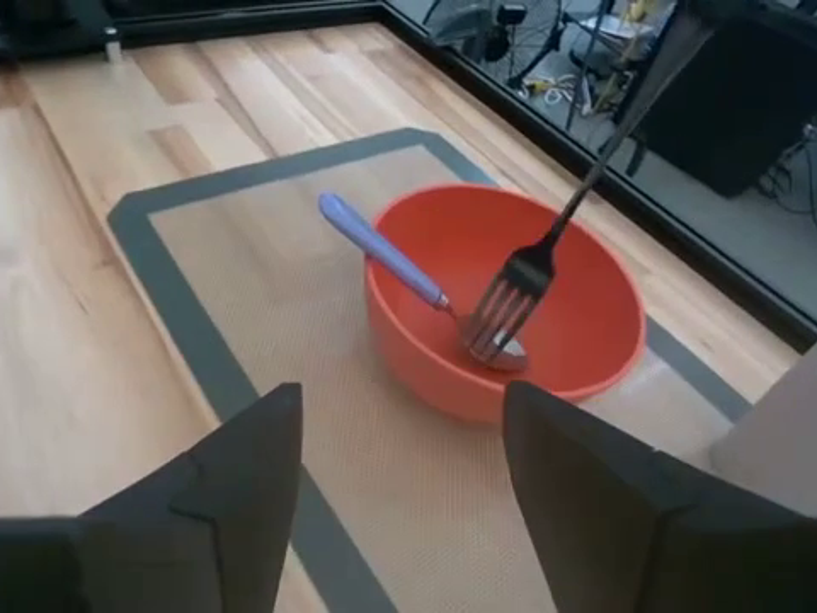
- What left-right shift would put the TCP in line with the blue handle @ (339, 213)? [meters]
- left by 0.019m
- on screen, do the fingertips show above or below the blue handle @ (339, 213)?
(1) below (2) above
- 1
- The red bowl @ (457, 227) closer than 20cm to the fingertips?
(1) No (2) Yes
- 1
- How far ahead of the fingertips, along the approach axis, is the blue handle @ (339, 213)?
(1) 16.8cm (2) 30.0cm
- 1
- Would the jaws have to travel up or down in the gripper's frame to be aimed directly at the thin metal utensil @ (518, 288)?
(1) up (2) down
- 2
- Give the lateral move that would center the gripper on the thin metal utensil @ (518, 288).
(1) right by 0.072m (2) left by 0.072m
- 1
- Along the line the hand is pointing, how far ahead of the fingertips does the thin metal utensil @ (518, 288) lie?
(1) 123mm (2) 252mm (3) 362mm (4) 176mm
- 4
